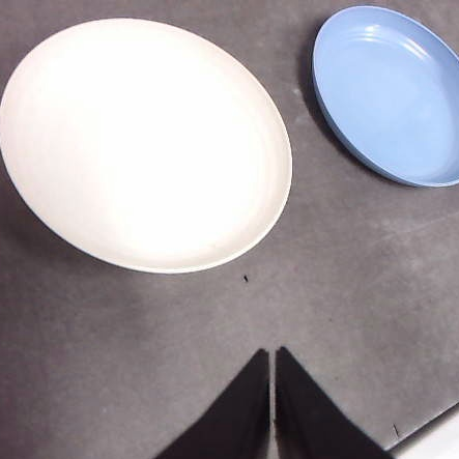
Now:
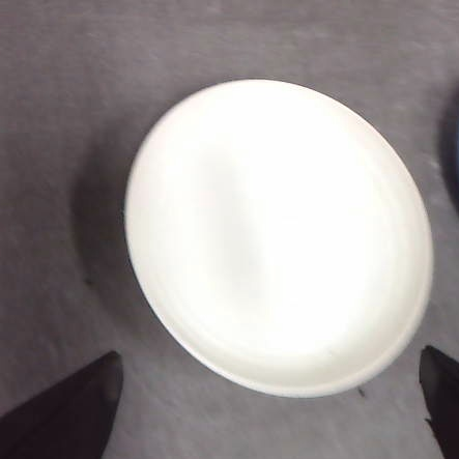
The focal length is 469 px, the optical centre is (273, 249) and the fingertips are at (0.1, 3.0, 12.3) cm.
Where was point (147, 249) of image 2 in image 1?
[23, 166]
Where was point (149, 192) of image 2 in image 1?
[21, 118]
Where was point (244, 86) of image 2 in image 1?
[104, 24]
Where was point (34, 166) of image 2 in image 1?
out of view
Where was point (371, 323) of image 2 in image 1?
[246, 218]
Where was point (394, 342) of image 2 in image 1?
[265, 228]
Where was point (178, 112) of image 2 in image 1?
[43, 50]
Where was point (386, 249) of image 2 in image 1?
[256, 158]
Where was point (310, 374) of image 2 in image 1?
[192, 259]
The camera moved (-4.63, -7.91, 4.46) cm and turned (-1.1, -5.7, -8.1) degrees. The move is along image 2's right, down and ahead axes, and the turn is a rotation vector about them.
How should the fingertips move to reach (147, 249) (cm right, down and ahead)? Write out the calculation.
In image 1: (23, 166)
Lens distortion: small
Without the rotation = (23, 166) rotated by (1.1, 5.7, 8.1) degrees = (93, 131)
Shift in y = 131 − 249 = -118 px
Pixels from centre = 131 − 249 = -118 px
Depth = (focal length × move down − pixels from centre × move ahead) ÷ shift = (469 × (-7.91) − (-118) × 4.46) ÷ (-118) = (-3709.79 − (-526.28)) ÷ (-118) = -3183.51 ÷ (-118) = 27.0 cm
Right of the camera = (x − centre x) × depth ÷ focal length = (147 − 273) × 27.0 ÷ 469 = -7.3 cm
Down from the camera = (y − centre y) × depth ÷ focal length = (249 − 249) × 27.0 ÷ 469 = 0.0 cm
Offset = (right, down, depth) − fingertips = (-7.3, 0.0, 27.0) − (0.1, 3.0, 12.3) = (-7.4, -3.0, 14.7) cm
If I closed now, would that point be between the fingertips? no
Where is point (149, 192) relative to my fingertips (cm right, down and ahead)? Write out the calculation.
In image 1: (21, 118)
Lens distortion: small
Without the rotation = (21, 118) rotated by (1.1, 5.7, 8.1) degrees = (97, 85)
Shift in y = 85 − 192 = -107 px
Pixels from centre = 85 − 249 = -164 px
Depth = (focal length × move down − pixels from centre × move ahead) ÷ shift = (469 × (-7.91) − (-164) × 4.46) ÷ (-107) = (-3709.79 − (-731.44)) ÷ (-107) = -2978.35 ÷ (-107) = 27.8 cm
Right of the camera = (x − centre x) × depth ÷ focal length = (149 − 273) × 27.8 ÷ 469 = -7.4 cm
Down from the camera = (y − centre y) × depth ÷ focal length = (192 − 249) × 27.8 ÷ 469 = -3.4 cm
Offset = (right, down, depth) − fingertips = (-7.4, -3.4, 27.8) − (0.1, 3.0, 12.3) = (-7.5, -6.4, 15.5) cm
If I closed now, would that point be between the fingertips? no
